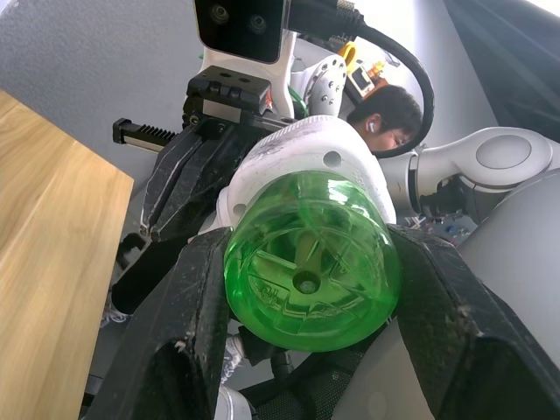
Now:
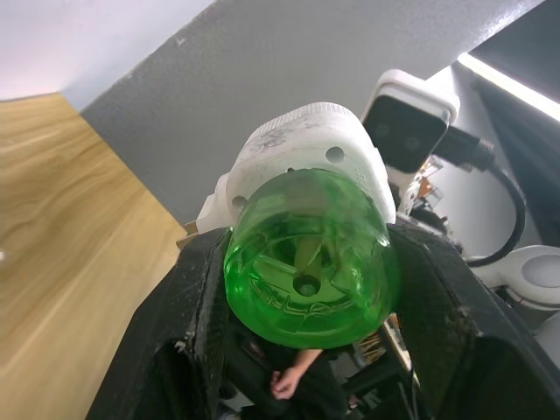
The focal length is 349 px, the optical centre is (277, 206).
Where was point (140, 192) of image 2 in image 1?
[66, 143]
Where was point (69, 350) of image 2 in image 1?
[14, 328]
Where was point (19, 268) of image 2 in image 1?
out of view
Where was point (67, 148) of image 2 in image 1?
out of view
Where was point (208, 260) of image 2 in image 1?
on the gripper
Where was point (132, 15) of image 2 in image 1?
out of view
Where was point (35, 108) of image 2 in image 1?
out of view
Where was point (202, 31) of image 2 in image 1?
out of view
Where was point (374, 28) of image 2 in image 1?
out of view
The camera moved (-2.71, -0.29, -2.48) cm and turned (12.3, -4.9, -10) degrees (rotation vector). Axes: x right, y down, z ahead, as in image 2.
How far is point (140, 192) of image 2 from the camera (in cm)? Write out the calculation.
Match in image 1: (66, 143)
Lens distortion: small
With the camera's turn undone = (66, 143) rotated by (-12.3, 4.9, 10) degrees = (116, 189)
Disparity in x = 116 − 140 = -24 px
Pixels from centre = 116 − 277 = -161 px
Depth = (focal length × move right − pixels from centre × move ahead) / disparity = (349 × (-2.71) − (-161) × (-2.48)) / (-24) = (-945.79 − 399.28) / (-24) = -1345.07 / (-24) = 56.0 cm
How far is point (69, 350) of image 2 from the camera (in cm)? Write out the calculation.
Match in image 1: (14, 328)
Lens distortion: small
With the camera's turn undone = (14, 328) rotated by (-12.3, 4.9, 10) degrees = (14, 360)
Disparity in x = 14 − 69 = -55 px
Pixels from centre = 14 − 277 = -263 px
Depth = (focal length × move right − pixels from centre × move ahead) / disparity = (349 × (-2.71) − (-263) × (-2.48)) / (-55) = (-945.79 − 652.24) / (-55) = -1598.03 / (-55) = 29.1 cm
